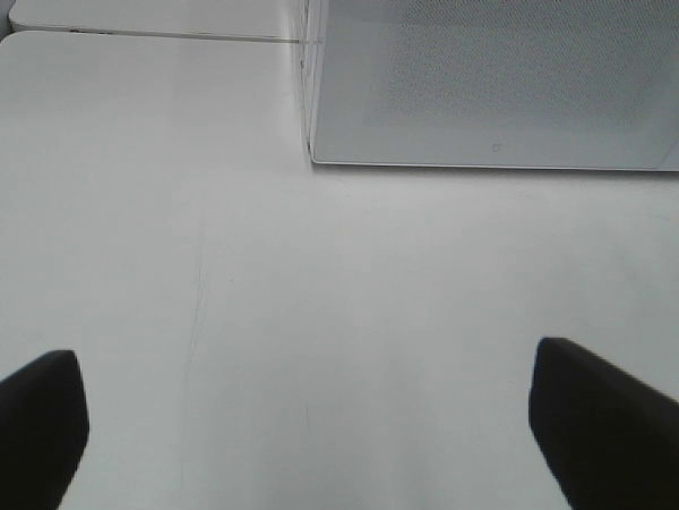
The in-plane displacement between the gripper axis and the microwave near column 512, row 84 amounts to 0.16 m right and 0.03 m up.
To be level with the microwave near column 512, row 84, the gripper must still advance 0.37 m.
